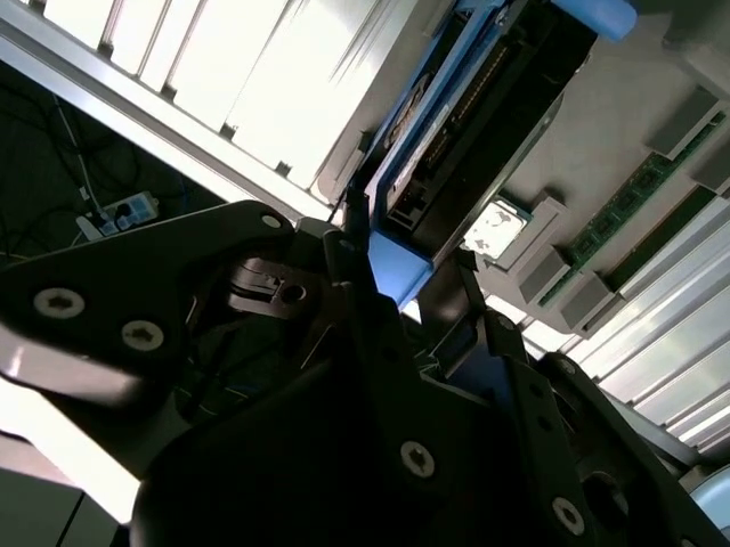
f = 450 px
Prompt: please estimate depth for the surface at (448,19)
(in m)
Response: The camera is 0.219 metres from the surface at (448,19).

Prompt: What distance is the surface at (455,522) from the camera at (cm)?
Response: 6.5 centimetres from the camera.

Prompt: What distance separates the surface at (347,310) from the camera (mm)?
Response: Approximately 88 millimetres.

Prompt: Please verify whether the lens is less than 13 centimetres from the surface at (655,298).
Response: nope

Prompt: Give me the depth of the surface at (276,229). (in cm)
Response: Somewhere near 10.6 centimetres.

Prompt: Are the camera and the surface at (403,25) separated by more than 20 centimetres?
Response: yep

